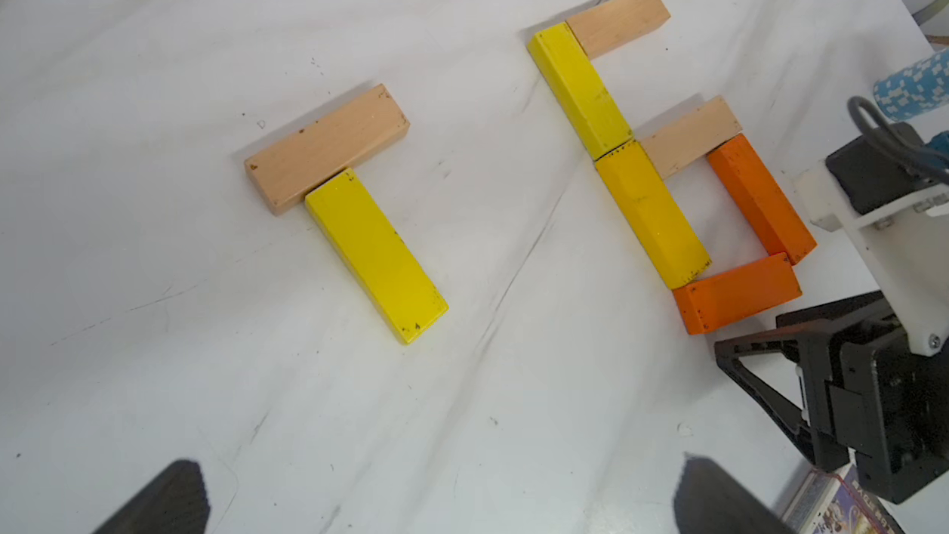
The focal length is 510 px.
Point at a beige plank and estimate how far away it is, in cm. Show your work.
Location: (368, 121)
Opposite edges: (259, 189), (397, 105)
Size in pixels = √((397 - 259)² + (189 - 105)²) = 162 px
Actual size ≈ 8.8 cm
Distance from the camera = focal length · actual size / size in pixels = 510 · 8.8 / 162 = 27.7 cm
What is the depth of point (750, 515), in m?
0.08
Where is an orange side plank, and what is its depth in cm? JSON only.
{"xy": [740, 168], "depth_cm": 35.4}
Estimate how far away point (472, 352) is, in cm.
27.9
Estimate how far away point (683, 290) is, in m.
0.32
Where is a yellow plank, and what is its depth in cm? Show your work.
Location: (342, 206)
Opposite edges: (325, 182), (427, 327)
Size in pixels = √((427 - 325)² + (327 - 182)²) = 177 px
Actual size ≈ 8.9 cm
Distance from the camera = focal length · actual size / size in pixels = 510 · 8.9 / 177 = 25.6 cm
